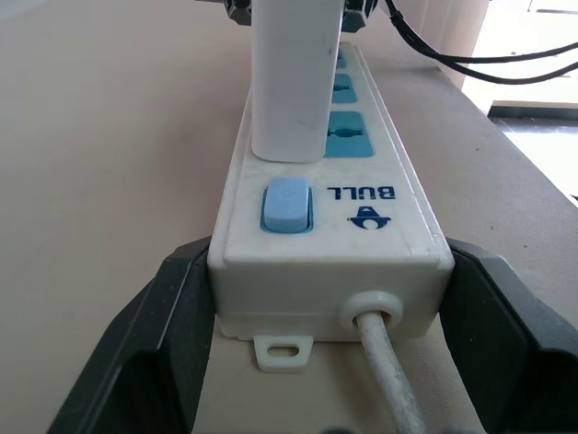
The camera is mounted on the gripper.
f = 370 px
The depth of the charger located at (290, 76) is 9.6 cm.
The distance from the camera to pixel (463, 119) is 22.7 cm.
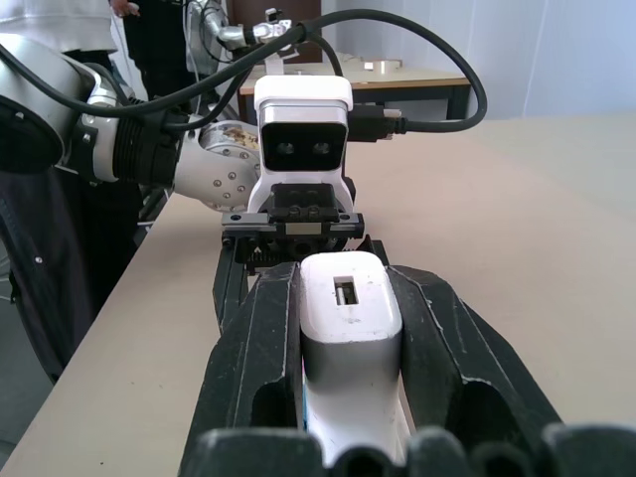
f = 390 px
The depth of pixel (395, 404) is 9.1 cm.
The distance from the camera to the charger located at (350, 317) is 8.3 cm.
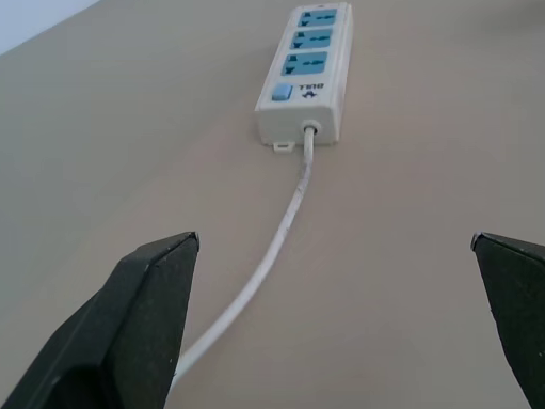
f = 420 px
The depth of pixel (321, 31) is 33.0 cm.
The distance from the camera to the strip located at (306, 74) is 29.5 cm.
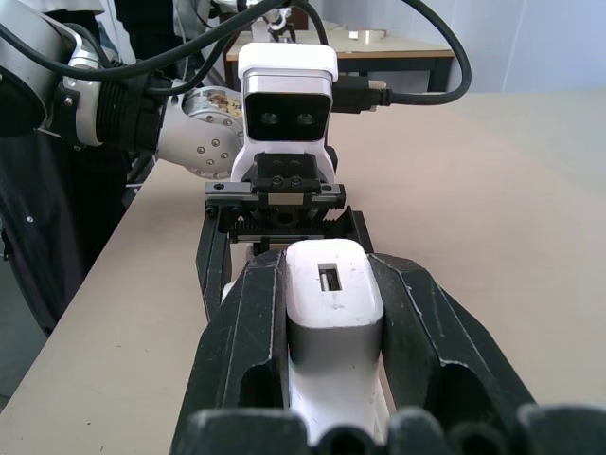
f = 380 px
The depth of the white charger located at (332, 327) is 7.8 cm.
The distance from the camera to pixel (172, 54) is 17.4 cm.
